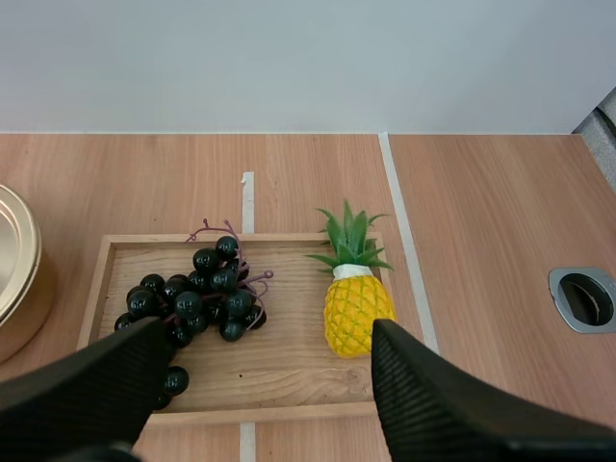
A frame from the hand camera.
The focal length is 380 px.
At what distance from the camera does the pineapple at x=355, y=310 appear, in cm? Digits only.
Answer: 28.1
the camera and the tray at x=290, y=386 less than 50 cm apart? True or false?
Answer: true
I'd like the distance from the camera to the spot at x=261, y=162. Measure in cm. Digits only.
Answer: 42.3
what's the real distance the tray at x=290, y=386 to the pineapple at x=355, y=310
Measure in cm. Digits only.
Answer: 8.6
